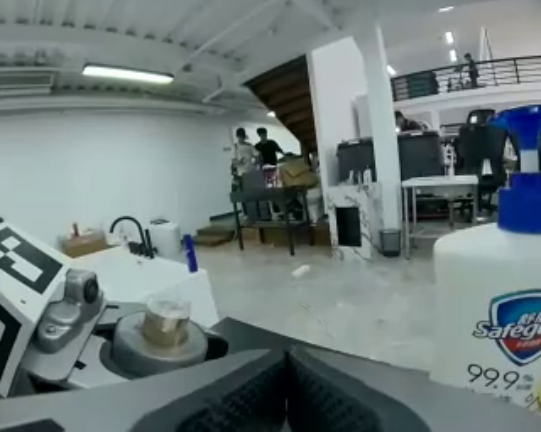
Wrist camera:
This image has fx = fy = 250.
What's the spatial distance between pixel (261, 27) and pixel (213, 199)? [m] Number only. 3.93
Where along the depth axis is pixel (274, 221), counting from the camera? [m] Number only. 4.10
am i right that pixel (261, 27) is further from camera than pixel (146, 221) No.
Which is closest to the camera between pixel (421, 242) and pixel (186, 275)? pixel (186, 275)
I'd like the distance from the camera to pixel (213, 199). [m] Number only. 6.11
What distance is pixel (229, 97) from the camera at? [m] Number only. 5.60
